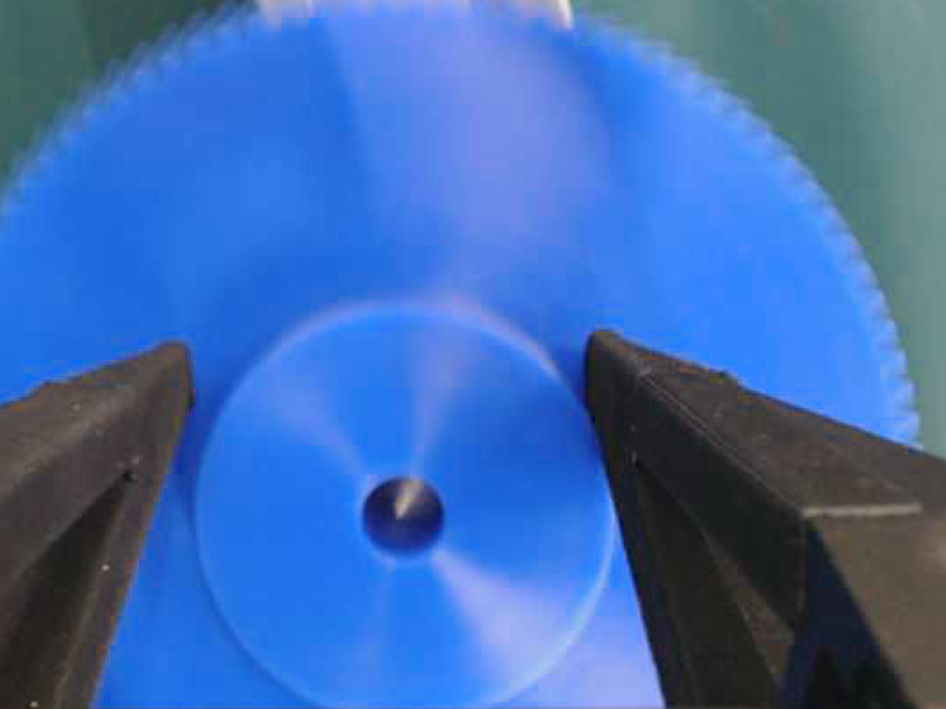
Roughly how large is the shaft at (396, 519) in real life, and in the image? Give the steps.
Real size ≈ 1.2 cm
Endpoints: (367, 534), (439, 498)
Size in the image = √((439 - 367)² + (534 - 498)²) = 80 px
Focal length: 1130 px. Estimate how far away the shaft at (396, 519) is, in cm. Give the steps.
Distance from the camera = focal length · real size / size in the image = 1130 · 1.2 / 80 = 16.9 cm
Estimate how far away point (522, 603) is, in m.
0.163
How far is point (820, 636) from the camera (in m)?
0.091
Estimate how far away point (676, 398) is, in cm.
12.9
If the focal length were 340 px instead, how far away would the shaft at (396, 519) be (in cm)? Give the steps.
Distance from the camera = focal length · real size / size in the image = 340 · 1.2 / 80 = 5.1 cm
